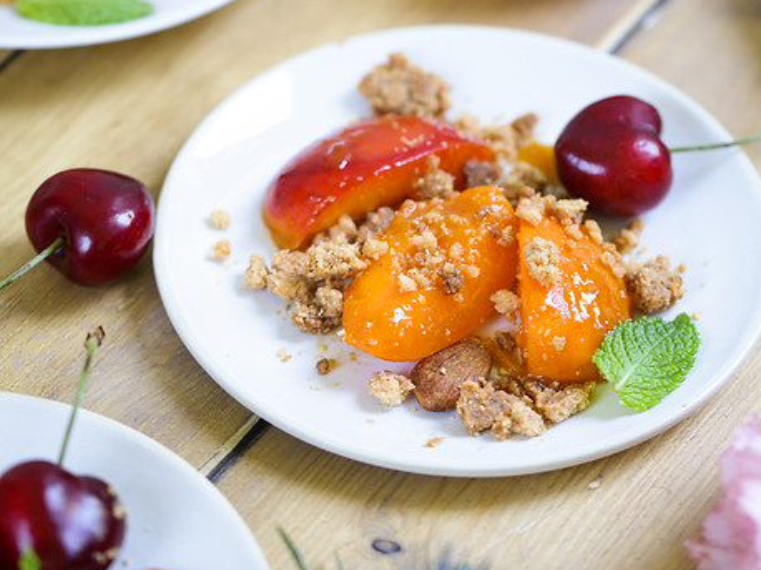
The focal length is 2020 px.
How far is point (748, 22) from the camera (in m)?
0.57
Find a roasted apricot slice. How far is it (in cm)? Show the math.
Position in the image: (361, 173)
Edge pixels: (263, 213), (459, 132)
Span in the image = √((459 - 263)² + (213 - 132)²) = 212 px
Physical span ≈ 5.2 cm
Distance = focal length · physical span / span in the image = 2020 · 5.2 / 212 = 49.5 cm
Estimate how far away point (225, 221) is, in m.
0.50
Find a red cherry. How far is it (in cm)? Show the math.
Position in the image: (90, 223)
Edge pixels: (25, 218), (153, 228)
Span in the image = √((153 - 25)² + (228 - 218)²) = 128 px
Physical span ≈ 3.1 cm
Distance = focal length · physical span / span in the image = 2020 · 3.1 / 128 = 48.9 cm
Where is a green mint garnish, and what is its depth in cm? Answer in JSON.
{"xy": [78, 0], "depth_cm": 53.6}
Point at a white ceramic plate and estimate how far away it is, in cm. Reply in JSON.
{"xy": [489, 92], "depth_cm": 53.2}
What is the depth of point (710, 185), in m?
0.51
